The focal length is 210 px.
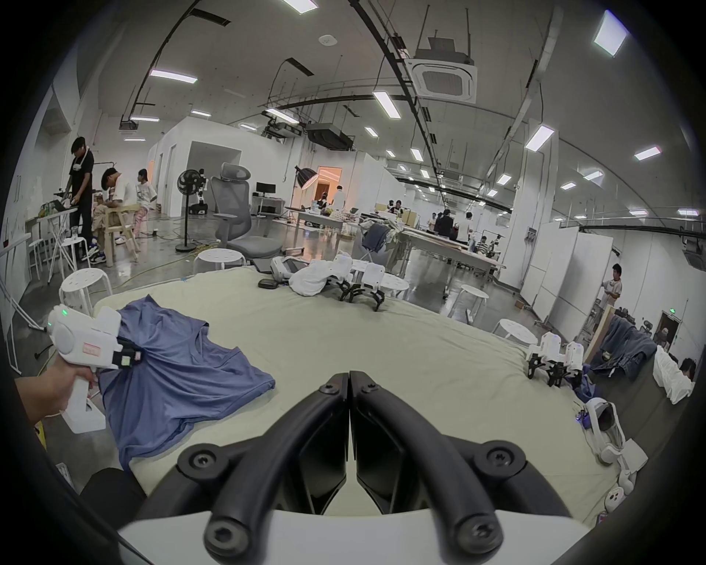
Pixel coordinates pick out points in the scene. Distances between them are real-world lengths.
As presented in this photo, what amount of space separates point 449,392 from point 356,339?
0.331 m

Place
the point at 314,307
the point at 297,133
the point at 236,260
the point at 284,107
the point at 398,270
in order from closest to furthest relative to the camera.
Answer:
the point at 314,307
the point at 236,260
the point at 398,270
the point at 284,107
the point at 297,133

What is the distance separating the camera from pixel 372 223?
234.0cm

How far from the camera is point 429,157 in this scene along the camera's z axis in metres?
6.382

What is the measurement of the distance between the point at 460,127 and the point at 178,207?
30.132 feet

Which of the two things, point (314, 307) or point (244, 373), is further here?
point (314, 307)

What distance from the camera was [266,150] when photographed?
20.087ft

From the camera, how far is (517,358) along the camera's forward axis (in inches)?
27.42

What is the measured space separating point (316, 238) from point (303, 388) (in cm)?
541.9

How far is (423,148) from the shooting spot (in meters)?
6.159

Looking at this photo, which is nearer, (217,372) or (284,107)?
(217,372)

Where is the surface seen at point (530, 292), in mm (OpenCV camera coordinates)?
(3970, 216, 3592)

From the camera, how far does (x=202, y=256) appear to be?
111.2 centimetres

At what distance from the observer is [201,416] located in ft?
0.886

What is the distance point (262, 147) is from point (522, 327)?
27.203ft

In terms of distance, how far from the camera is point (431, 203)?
6.601 meters

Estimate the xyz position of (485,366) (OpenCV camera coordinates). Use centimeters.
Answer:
(48.6, 30.5, 62.6)

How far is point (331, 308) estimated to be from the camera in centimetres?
83.3

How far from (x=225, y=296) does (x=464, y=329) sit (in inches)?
41.45

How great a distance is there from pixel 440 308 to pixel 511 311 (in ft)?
6.183

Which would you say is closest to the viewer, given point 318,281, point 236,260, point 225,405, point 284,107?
point 225,405

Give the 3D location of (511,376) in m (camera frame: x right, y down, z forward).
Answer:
(0.588, 0.346, 0.581)

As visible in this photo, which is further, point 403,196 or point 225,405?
point 403,196
